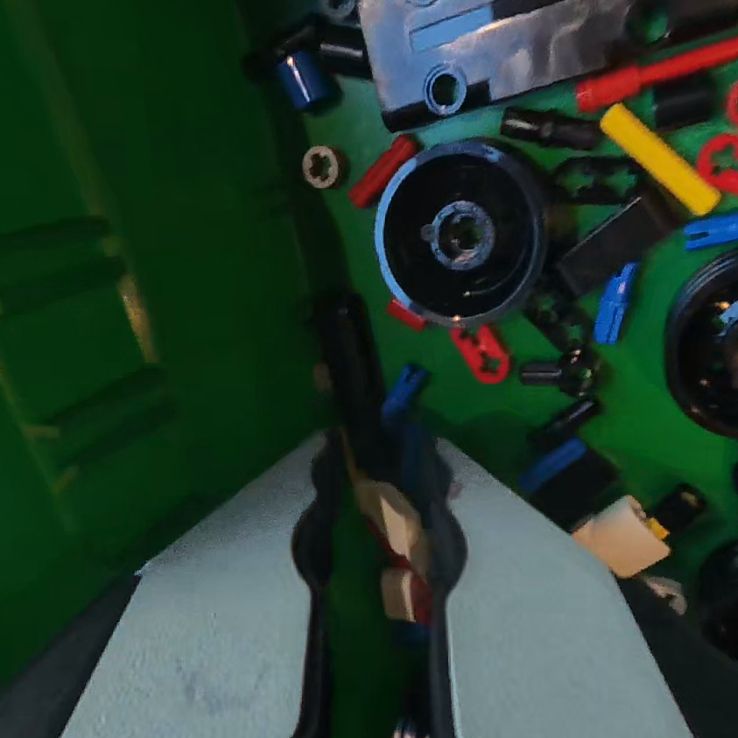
Query: From where this photo was taken, how far away is the surface at (13, 637) in cm? Just the number.
Result: 8.9
Query: What is the direct line distance between the surface at (51, 60) and the surface at (626, 433) in cm? Just the number.
Result: 11.6
Query: What distance is the surface at (516, 122) from the camera at in cm? Just the number.
Result: 13.0
Query: Find the distance between the surface at (384, 213) and the camera. Answer in cm. Just the number.
Result: 13.3
